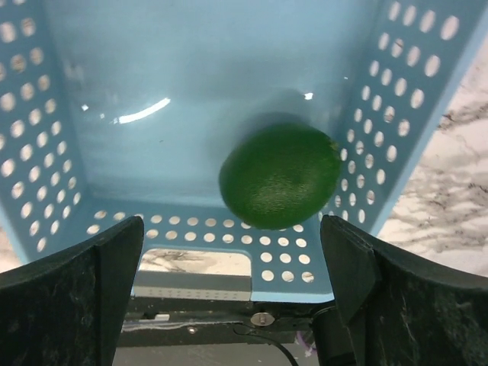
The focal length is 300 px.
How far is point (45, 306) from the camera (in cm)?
7.4
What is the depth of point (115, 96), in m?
0.205
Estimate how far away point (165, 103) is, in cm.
20.9
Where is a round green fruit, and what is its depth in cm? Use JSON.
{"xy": [278, 175], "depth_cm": 18.3}
